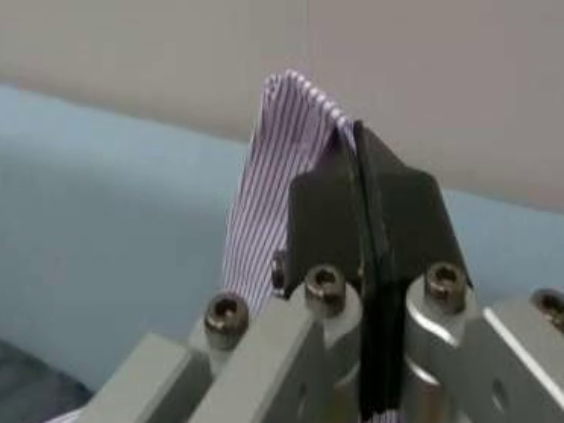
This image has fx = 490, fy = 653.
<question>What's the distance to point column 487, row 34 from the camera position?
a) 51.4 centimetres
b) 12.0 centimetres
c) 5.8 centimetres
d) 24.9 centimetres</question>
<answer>a</answer>
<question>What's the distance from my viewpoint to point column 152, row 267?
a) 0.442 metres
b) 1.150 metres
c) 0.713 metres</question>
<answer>c</answer>
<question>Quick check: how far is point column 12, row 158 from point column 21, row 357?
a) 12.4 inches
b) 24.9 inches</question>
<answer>a</answer>
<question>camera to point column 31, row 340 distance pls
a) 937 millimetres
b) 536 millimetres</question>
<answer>a</answer>
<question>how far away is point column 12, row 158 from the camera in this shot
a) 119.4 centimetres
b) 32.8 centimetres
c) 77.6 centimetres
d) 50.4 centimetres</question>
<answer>c</answer>
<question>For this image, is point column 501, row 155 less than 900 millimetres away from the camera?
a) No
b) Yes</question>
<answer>b</answer>
